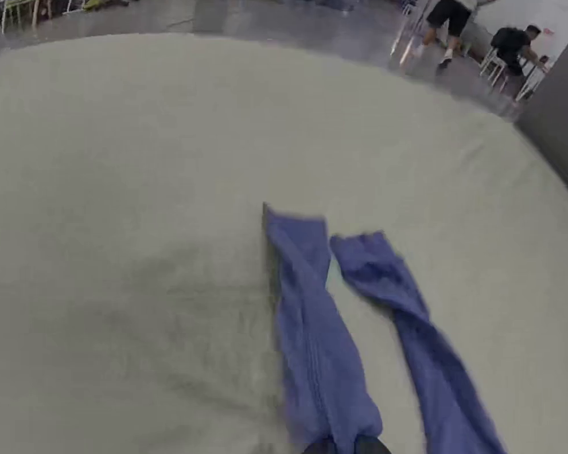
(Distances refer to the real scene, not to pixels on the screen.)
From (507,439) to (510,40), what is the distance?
5.303m

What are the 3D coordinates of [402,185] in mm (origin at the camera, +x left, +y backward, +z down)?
(-195, -525, -75)

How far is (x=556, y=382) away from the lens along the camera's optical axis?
31.4cm

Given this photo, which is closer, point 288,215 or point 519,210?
point 288,215

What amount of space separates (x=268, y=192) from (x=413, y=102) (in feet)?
2.022

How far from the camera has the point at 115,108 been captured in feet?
1.766

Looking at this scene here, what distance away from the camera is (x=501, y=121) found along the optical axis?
40.14 inches

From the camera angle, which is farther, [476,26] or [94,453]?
[476,26]

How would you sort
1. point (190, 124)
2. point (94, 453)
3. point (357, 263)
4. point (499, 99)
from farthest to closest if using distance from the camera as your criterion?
point (499, 99) > point (190, 124) > point (357, 263) > point (94, 453)

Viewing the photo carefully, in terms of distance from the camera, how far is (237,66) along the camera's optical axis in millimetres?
744

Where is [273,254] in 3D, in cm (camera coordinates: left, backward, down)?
(1.2, -37.3, 3.1)

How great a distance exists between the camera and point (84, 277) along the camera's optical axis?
0.310 m

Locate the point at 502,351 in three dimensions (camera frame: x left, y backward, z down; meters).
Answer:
(-0.284, -0.336, 0.154)

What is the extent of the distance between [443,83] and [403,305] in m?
3.672

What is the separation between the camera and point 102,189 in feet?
1.303

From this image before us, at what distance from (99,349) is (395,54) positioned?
13.628 feet

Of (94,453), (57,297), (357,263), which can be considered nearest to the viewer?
(94,453)

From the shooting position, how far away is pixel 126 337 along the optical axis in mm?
276

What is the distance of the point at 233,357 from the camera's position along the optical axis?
0.283 m

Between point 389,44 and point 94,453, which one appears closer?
point 94,453

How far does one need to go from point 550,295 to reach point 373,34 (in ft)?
15.121

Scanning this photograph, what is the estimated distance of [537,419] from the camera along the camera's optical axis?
0.272m

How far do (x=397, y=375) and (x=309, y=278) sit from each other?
0.138 metres
